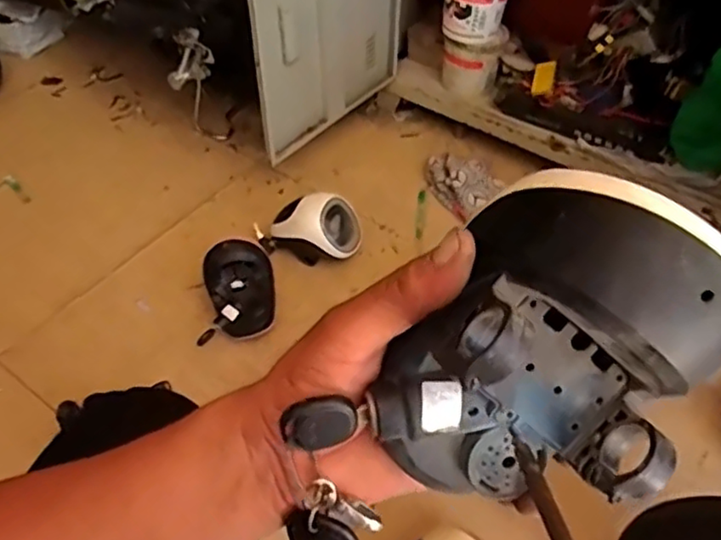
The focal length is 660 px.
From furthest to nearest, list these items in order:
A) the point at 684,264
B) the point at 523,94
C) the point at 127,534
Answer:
the point at 523,94 > the point at 127,534 > the point at 684,264

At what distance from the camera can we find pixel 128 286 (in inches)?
43.47

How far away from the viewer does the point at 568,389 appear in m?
0.27

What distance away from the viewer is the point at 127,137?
4.514 feet

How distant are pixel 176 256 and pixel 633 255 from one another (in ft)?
3.38

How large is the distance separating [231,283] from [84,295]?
0.872ft

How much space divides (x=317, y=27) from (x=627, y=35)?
539mm

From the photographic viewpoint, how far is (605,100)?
3.974ft

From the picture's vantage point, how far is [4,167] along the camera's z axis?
1.30 metres

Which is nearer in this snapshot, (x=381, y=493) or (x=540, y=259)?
(x=540, y=259)

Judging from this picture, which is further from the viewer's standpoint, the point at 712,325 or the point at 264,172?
the point at 264,172

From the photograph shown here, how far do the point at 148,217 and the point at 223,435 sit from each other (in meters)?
1.06

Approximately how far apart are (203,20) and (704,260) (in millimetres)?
1190

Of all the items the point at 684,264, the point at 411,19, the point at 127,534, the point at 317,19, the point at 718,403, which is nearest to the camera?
the point at 684,264

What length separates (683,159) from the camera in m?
1.12

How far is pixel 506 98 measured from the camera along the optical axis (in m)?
1.26

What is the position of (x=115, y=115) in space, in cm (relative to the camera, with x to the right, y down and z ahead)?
(-53.8, -34.0, 143.6)

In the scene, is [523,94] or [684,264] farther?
[523,94]

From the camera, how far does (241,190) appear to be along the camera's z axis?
1.26 metres

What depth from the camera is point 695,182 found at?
1.13 meters

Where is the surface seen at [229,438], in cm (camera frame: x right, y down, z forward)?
(-5.8, 7.6, 29.4)

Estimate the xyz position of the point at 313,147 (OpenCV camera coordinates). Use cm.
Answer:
(-9.6, -24.9, 133.1)

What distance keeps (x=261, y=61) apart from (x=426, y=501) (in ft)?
2.28
